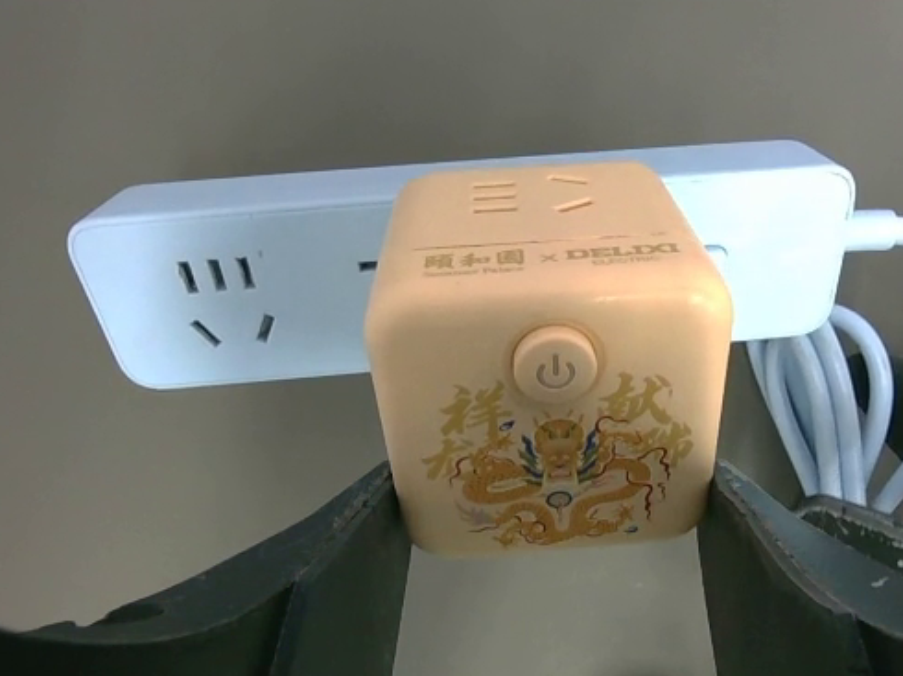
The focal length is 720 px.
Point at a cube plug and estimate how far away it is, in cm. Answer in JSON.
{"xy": [550, 376], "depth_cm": 11.4}
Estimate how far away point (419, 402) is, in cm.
11.6
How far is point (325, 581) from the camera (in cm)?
9.3
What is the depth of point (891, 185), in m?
0.291
